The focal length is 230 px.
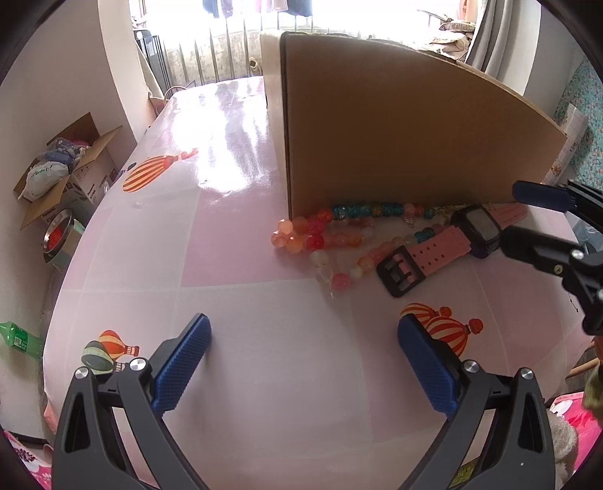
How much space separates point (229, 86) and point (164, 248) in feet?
1.218

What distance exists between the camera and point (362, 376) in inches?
3.92

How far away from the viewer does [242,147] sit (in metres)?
0.206

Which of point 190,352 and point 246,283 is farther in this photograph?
point 246,283

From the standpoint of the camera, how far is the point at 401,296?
0.121 m

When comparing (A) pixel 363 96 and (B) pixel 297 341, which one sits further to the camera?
(B) pixel 297 341

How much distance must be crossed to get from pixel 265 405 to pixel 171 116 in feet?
1.309

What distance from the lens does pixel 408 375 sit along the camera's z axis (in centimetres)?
9.8

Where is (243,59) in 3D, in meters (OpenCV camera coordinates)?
(-0.516, -1.744, 1.478)

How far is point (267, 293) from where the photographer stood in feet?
0.409

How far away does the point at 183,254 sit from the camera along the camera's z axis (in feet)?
0.455

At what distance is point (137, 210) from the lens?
0.164 metres

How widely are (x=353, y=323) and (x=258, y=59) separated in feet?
7.582

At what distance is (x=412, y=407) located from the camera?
0.088 m

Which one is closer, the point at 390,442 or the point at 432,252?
the point at 390,442

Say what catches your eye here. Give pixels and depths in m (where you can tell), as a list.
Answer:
- watch (475,226): 0.135 m
- box (396,132): 0.101 m
- metal bowl (57,233)
- green bottle (19,339)
- pink tablecloth (234,264): 0.135 m

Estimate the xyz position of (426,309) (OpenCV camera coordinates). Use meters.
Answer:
(0.072, 0.031, 0.117)

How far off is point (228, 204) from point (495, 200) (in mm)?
243
